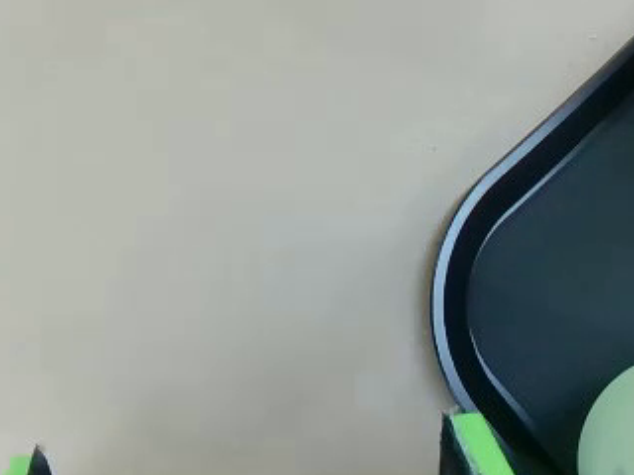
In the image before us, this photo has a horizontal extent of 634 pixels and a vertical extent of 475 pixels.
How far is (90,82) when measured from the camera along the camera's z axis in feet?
0.83

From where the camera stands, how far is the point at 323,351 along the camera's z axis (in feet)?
0.78

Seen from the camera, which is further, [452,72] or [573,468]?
[452,72]

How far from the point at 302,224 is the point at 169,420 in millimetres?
81

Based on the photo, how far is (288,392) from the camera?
9.33 inches

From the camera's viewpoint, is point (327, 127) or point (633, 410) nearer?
point (633, 410)

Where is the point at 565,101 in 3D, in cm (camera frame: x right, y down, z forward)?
(9.0, -4.8, 24.5)

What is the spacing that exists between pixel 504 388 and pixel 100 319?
0.458 feet

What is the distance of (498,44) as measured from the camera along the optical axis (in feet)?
0.83

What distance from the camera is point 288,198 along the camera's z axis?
24.6 centimetres

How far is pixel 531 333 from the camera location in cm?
23.5

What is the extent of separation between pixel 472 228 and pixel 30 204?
6.19 inches

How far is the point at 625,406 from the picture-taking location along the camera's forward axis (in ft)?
0.64

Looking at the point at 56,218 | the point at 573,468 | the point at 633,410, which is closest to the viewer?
the point at 633,410

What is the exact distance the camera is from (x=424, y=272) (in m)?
0.24

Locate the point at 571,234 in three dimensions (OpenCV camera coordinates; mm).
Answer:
(88, 0, 239)

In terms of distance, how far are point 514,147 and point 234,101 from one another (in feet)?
0.33

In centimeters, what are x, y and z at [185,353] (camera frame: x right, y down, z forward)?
(-4.4, 4.0, 23.9)

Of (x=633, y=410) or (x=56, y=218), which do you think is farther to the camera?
(x=56, y=218)

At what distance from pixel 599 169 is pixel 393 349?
0.10 meters

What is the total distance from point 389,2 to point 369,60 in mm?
25

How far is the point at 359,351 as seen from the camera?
0.24 metres

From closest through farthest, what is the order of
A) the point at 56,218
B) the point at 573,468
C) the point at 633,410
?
1. the point at 633,410
2. the point at 573,468
3. the point at 56,218
